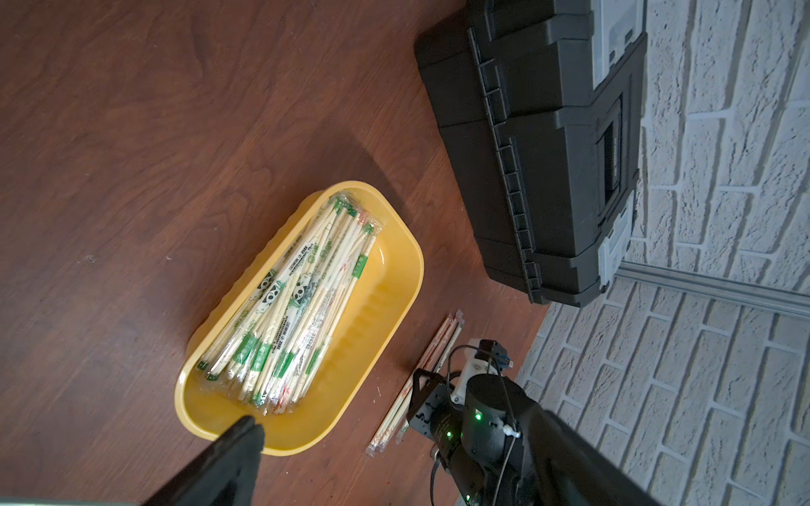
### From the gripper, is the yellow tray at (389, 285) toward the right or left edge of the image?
Left.

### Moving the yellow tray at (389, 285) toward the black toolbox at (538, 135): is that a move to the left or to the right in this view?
Right.

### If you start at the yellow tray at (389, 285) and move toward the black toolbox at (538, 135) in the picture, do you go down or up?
Up.

